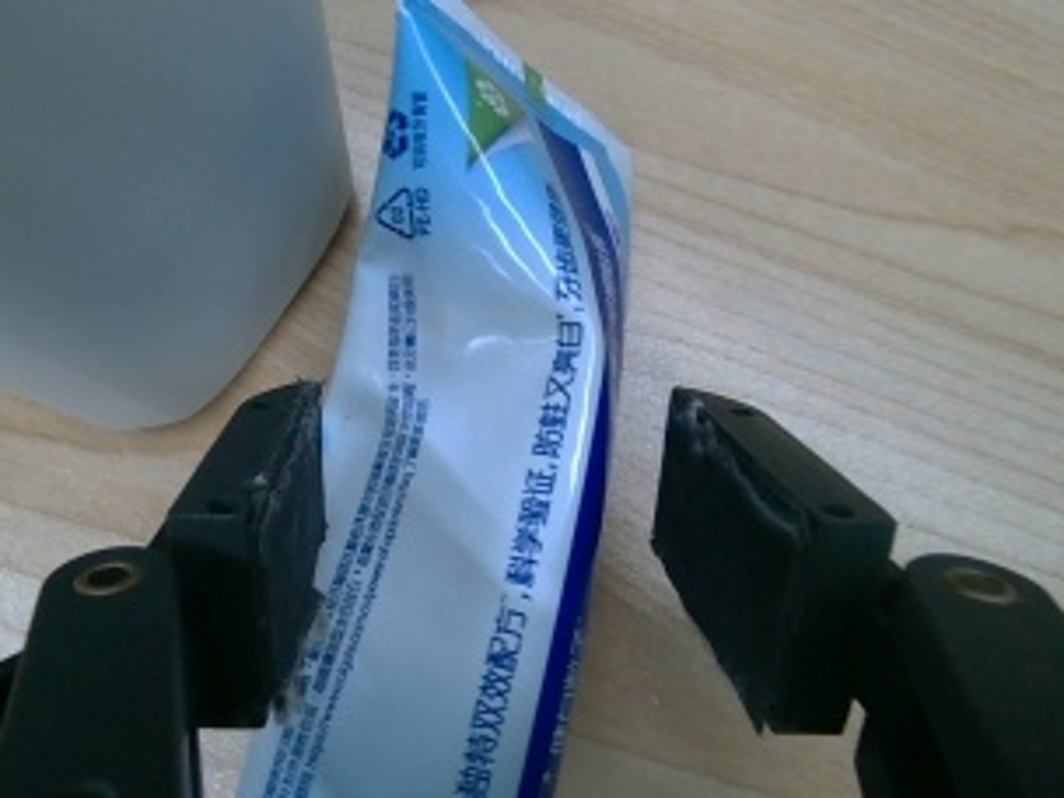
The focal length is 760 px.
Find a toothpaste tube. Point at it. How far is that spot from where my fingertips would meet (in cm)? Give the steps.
Where the fingertips would meet: at (489, 464), depth ≈ 11.2 cm
Toothpaste tube: at (407, 750), depth ≈ 9.1 cm
Ahead = object depth − fingertip depth = 9.1 − 11.2 = -2.1 cm
Right of the fingertips ≈ -1.1 cm
Down from the fingertips ≈ 3.3 cm
Total distance = √(ahead² + right² + down²) = √((-2.1)² + (-1.1)² + 3.3²) = 4.1 cm
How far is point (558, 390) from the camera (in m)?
0.10
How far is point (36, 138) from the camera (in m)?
0.07
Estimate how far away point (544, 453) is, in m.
0.10
